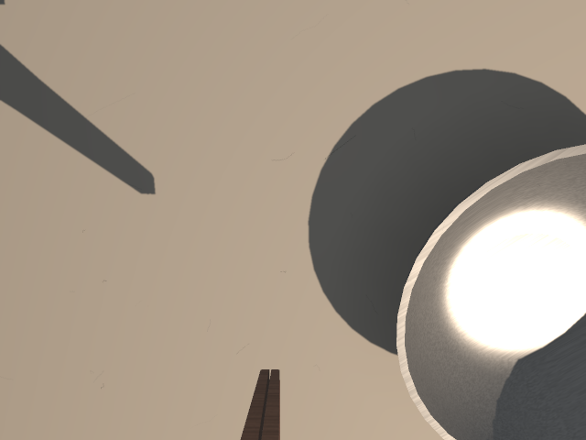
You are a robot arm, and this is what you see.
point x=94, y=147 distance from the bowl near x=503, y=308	0.203 meters
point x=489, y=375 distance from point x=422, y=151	0.110 meters
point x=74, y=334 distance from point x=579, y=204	0.245 meters
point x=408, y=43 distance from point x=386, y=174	0.054 meters
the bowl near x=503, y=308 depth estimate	0.171 meters
